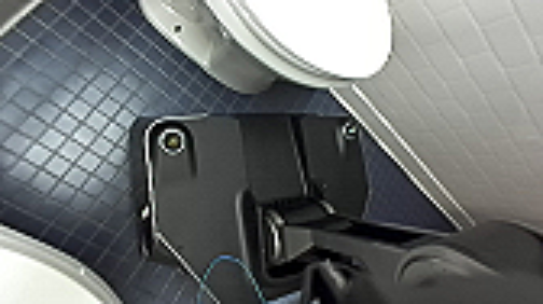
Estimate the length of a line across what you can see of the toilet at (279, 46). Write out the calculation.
Actual span ≈ 61.7 cm
Edge pixels: (179, 46), (389, 46)
Apparent span = 389 - 179 = 210 px
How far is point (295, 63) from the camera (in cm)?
59.6
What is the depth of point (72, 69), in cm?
78.7
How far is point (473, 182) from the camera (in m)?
1.29
